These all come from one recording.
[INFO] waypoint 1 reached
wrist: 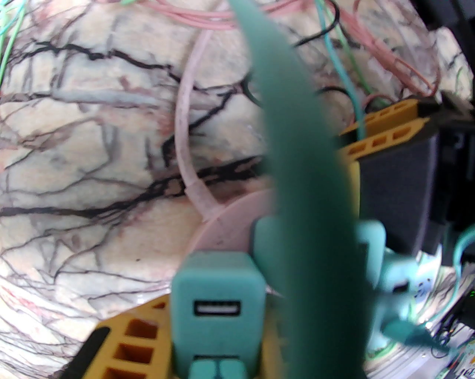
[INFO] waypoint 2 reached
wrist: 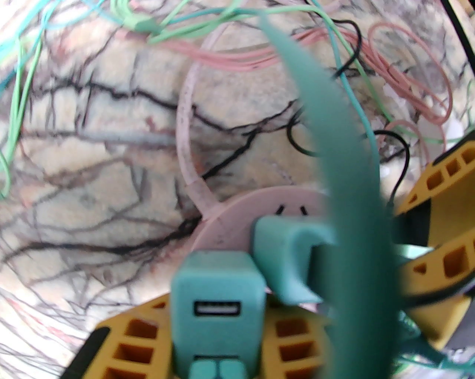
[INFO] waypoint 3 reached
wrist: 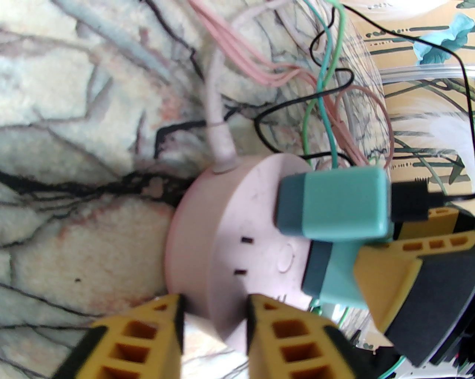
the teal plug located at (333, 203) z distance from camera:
79 mm.
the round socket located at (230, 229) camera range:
85 mm.
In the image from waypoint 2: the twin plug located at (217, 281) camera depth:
59 mm.
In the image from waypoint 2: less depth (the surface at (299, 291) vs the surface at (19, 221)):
The surface at (299, 291).
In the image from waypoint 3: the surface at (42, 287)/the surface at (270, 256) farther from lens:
The surface at (270, 256).
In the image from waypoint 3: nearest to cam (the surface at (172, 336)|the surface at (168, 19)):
The surface at (172, 336).
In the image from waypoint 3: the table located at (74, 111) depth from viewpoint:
74 mm.
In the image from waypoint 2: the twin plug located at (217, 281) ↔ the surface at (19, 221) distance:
166 mm.
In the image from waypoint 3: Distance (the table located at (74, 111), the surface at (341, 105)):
273 mm.
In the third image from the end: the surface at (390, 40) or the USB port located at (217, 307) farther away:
The surface at (390, 40).
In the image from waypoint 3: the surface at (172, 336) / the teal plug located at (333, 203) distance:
68 mm.
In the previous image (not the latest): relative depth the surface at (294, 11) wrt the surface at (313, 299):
83 mm.
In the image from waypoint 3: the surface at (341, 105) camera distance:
251 mm.
